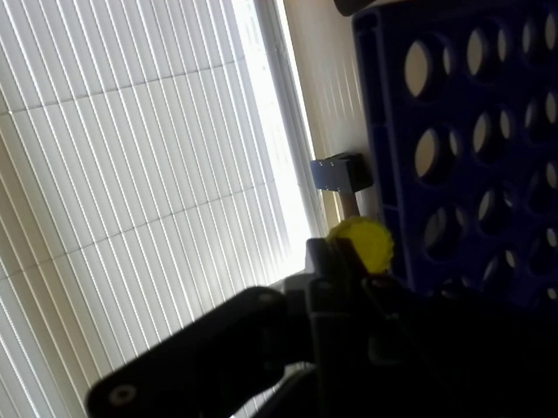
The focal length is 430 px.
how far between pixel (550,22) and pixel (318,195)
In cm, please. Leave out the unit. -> 57
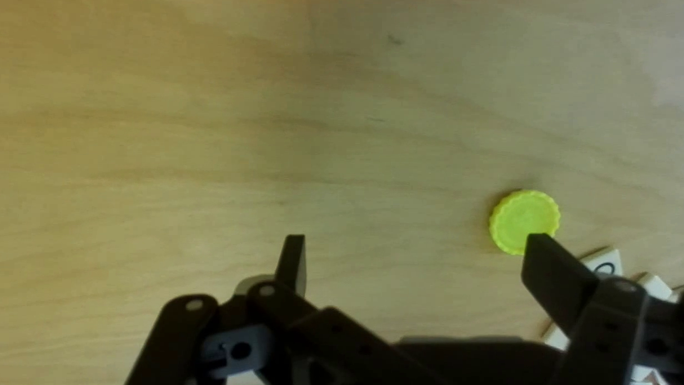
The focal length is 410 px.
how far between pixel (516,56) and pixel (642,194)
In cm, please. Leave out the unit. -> 9
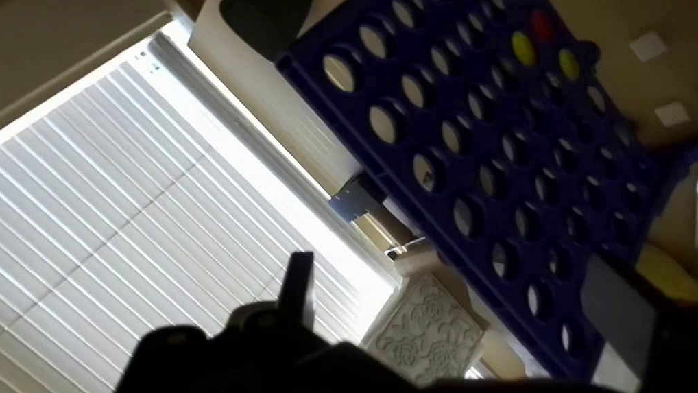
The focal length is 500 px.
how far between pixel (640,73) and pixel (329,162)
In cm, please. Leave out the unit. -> 43
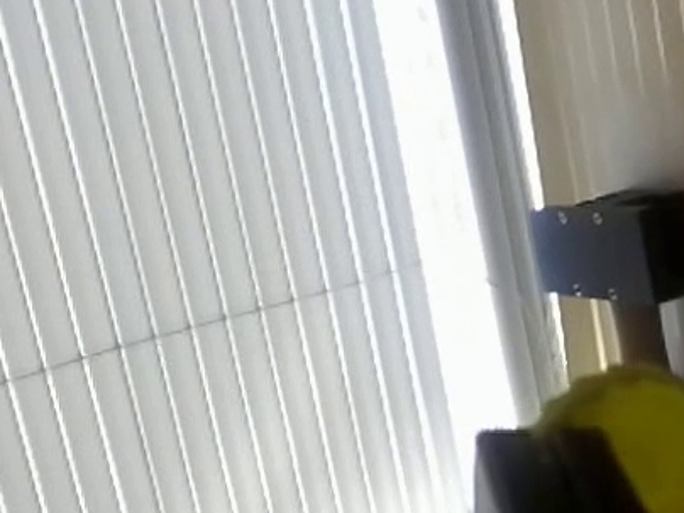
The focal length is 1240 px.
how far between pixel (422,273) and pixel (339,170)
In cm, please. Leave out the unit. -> 8
